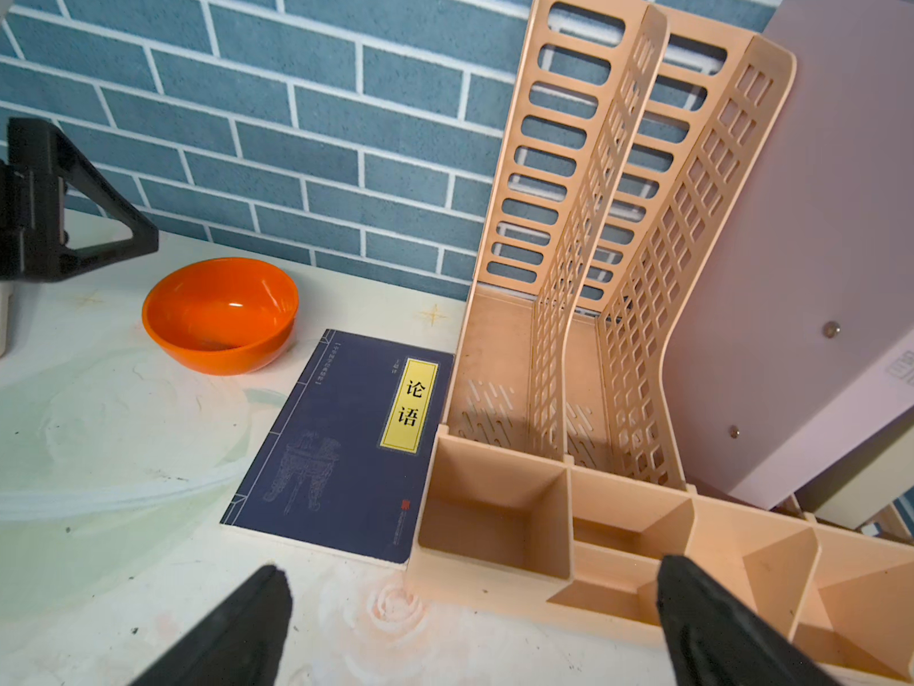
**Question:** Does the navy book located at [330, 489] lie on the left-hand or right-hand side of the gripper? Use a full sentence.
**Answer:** To center on the navy book located at [330, 489], the arm must translate left.

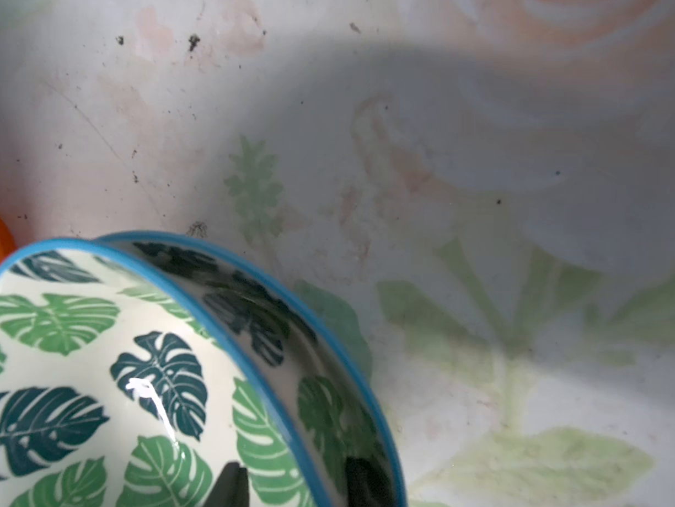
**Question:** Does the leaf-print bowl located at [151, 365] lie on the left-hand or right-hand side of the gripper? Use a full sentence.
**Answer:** To center on the leaf-print bowl located at [151, 365], the arm must translate left.

